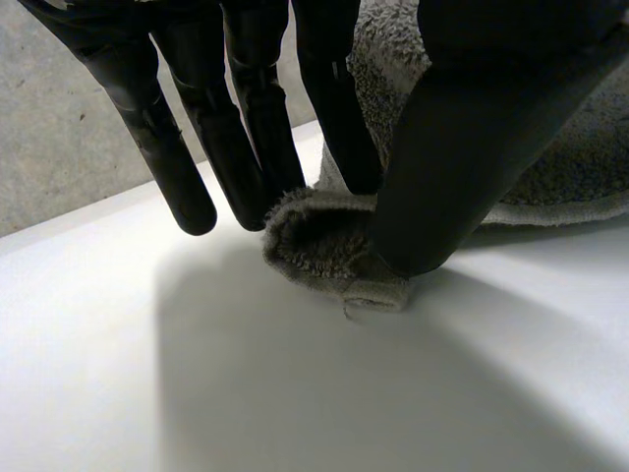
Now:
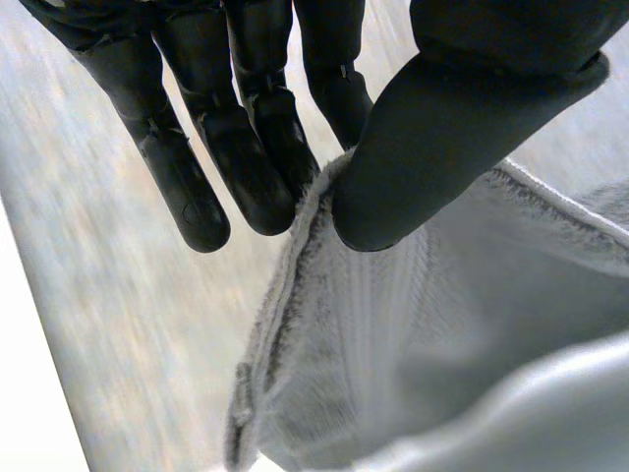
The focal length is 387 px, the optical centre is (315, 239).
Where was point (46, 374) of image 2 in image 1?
out of view
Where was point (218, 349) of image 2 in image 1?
out of view
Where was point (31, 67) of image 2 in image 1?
out of view
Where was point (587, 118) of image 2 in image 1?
out of view
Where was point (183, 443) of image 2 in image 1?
out of view
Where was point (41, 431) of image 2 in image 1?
out of view
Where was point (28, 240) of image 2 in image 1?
out of view
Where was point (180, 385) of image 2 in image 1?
out of view
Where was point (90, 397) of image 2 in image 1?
out of view
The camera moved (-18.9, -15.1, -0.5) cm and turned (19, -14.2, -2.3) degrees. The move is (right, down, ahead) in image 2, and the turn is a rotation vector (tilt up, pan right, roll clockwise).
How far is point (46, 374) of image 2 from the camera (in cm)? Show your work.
Match in image 1: out of view, so can't triangulate
Depth ≈ 46.8 cm
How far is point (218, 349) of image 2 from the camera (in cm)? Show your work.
Match in image 1: out of view, so can't triangulate
Depth ≈ 52.5 cm
